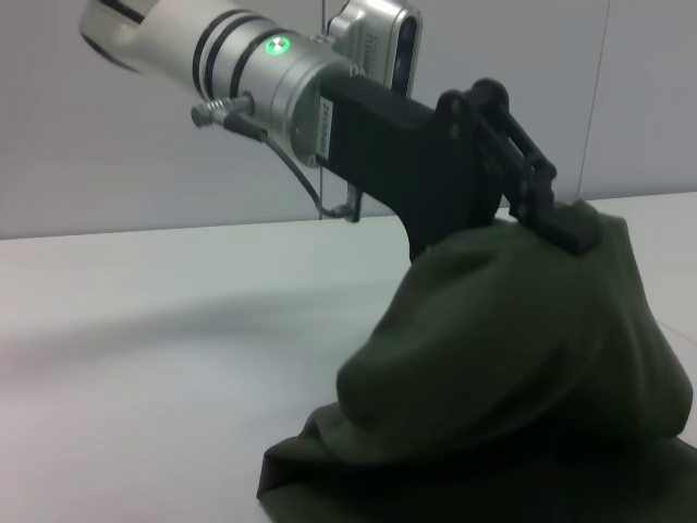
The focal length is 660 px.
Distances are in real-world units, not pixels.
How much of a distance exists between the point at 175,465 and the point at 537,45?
73.6 cm

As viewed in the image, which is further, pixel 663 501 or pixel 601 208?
pixel 601 208

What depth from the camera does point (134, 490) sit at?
0.374 m

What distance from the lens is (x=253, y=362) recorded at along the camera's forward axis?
51.0 cm

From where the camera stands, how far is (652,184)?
104.7 centimetres

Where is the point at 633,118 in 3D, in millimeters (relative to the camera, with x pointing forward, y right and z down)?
(987, 413, -215)

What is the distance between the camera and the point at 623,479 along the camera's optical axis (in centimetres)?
37.9

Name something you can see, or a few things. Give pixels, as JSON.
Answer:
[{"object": "raised shirt", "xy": [512, 360]}]

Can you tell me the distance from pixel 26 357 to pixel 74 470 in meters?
0.153

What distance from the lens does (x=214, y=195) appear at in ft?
2.674

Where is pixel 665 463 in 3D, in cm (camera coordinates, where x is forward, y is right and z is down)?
(39.4, 18.4, 11.9)

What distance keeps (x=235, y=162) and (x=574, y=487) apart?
572mm

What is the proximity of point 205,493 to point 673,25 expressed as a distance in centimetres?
91.7

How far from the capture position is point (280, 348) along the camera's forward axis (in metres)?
0.535

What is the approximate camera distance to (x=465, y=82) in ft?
2.875

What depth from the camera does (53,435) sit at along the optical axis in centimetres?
41.9

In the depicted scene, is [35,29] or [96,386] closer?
[96,386]
